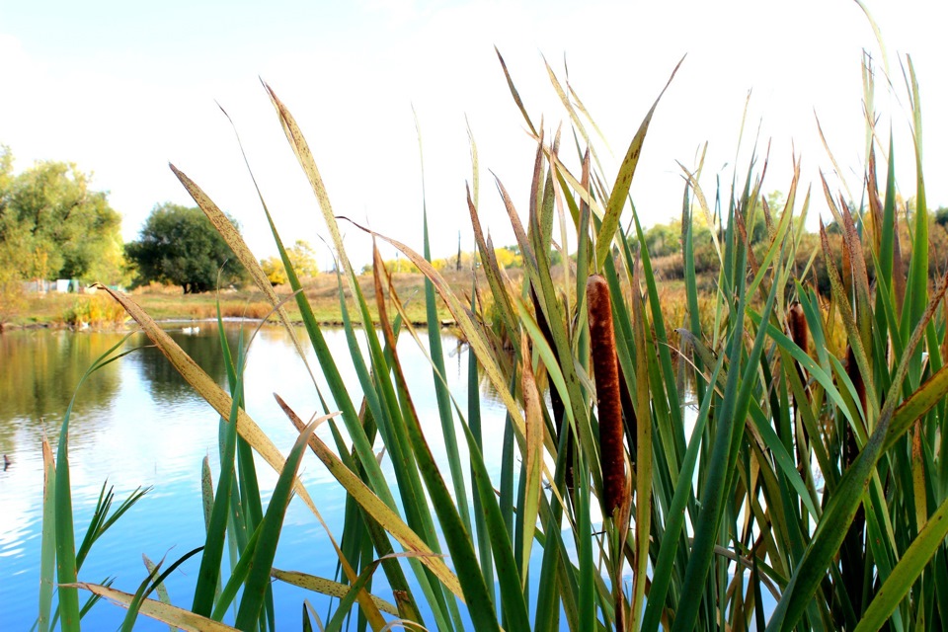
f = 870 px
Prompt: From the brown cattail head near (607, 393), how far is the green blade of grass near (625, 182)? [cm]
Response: 15.5 centimetres

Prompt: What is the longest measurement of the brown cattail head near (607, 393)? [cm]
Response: 17.8 centimetres

